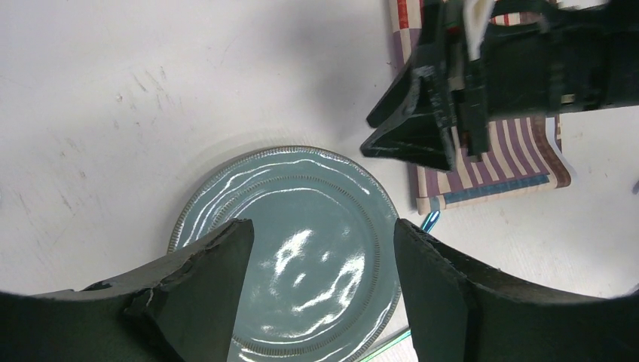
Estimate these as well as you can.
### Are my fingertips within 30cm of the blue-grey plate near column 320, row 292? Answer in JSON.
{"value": true}

